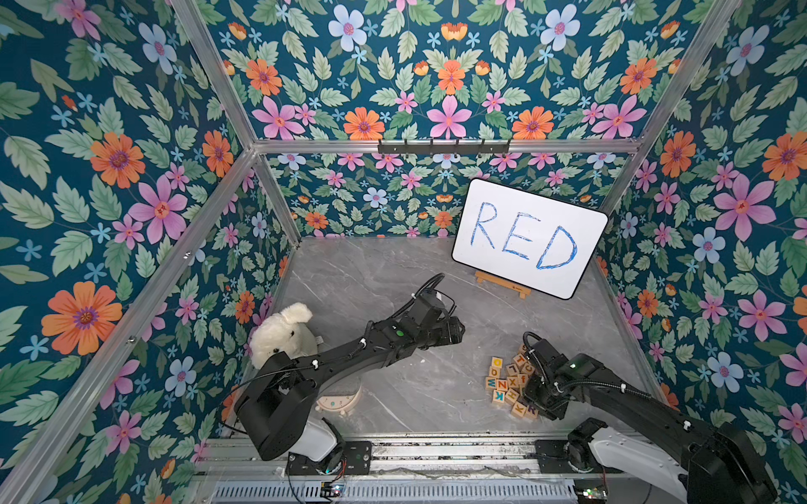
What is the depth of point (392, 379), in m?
0.885
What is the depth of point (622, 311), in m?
1.076
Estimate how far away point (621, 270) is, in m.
1.081
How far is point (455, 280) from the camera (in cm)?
110.3
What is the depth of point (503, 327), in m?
0.985
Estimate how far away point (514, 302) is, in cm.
104.0
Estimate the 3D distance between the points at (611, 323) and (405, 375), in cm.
68.0
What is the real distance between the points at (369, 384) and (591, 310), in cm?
75.0
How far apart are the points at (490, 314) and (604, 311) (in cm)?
37.9
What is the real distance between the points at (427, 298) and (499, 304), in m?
0.447
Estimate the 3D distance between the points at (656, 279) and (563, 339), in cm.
32.8
